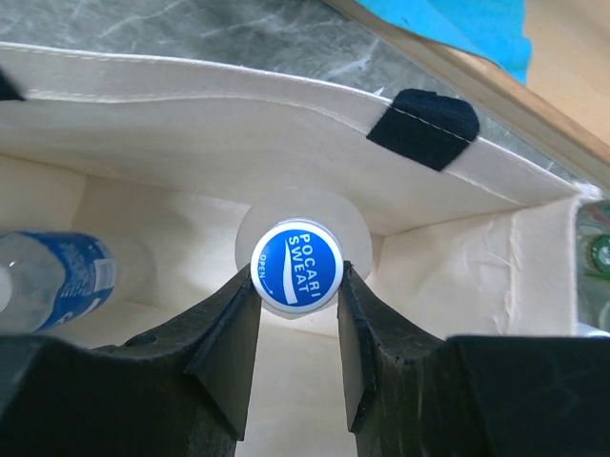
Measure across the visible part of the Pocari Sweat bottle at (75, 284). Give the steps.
Actual size ≈ 5.8 cm
Edge pixels: (75, 232), (75, 317)
Apparent size = 317 - 232 = 85 px
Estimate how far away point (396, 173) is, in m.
0.212
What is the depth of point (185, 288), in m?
0.380
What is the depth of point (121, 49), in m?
0.390
